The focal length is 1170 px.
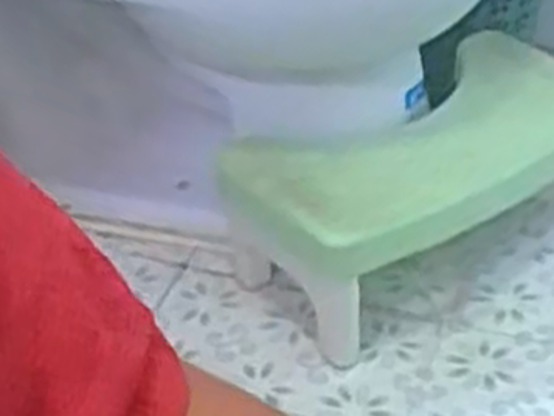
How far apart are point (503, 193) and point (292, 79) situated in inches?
9.47

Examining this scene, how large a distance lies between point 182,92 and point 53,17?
0.546ft

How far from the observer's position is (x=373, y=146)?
1226 mm

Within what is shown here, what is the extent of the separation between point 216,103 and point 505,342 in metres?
0.410

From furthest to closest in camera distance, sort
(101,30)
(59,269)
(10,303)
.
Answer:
(101,30) > (59,269) > (10,303)

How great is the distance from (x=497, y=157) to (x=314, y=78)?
199 mm

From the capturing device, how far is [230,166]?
120.9cm

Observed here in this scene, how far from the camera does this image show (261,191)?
1174 mm

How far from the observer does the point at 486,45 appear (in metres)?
1.387

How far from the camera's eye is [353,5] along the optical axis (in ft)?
3.557

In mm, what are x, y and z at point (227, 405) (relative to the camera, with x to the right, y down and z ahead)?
(-15, 60, 352)

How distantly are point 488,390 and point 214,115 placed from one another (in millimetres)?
437

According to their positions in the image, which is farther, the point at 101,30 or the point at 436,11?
the point at 101,30

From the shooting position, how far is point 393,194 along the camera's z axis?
114.2 cm

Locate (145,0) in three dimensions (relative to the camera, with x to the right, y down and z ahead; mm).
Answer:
(-128, -201, 1145)

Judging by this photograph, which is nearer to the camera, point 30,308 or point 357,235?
point 30,308

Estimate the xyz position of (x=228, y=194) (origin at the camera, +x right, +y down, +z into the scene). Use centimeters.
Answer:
(-5.1, -1.4, 124.0)

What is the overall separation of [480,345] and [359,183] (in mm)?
211

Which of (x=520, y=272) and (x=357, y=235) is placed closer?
(x=357, y=235)

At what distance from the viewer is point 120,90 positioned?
4.413 feet

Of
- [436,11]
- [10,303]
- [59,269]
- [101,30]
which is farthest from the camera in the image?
[101,30]

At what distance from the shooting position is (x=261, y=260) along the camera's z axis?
1254 mm

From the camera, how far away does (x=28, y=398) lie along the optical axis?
0.986ft
